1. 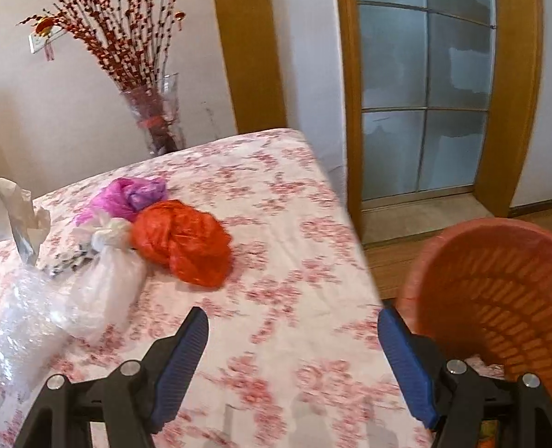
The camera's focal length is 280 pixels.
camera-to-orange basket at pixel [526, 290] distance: 25cm
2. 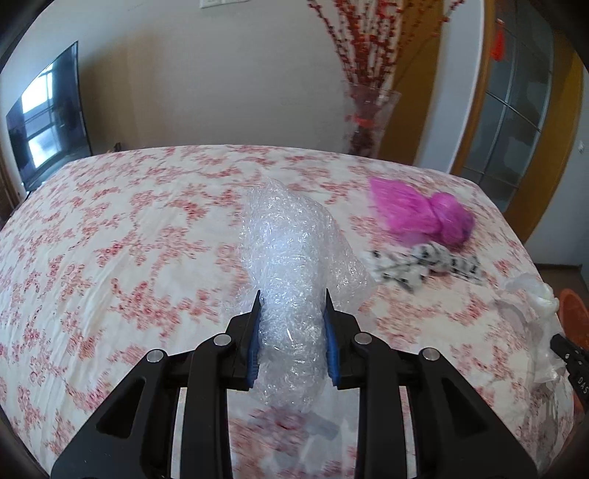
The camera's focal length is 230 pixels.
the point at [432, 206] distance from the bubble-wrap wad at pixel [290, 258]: 21cm
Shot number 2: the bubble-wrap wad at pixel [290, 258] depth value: 12cm
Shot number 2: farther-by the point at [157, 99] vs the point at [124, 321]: 52cm
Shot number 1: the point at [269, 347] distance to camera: 17cm
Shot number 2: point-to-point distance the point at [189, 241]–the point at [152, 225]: 6cm
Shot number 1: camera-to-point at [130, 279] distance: 22cm
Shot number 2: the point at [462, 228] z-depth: 21cm
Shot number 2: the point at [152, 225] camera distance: 23cm
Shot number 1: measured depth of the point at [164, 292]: 22cm
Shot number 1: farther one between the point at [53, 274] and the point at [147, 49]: the point at [147, 49]
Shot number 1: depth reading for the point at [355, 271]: 22cm
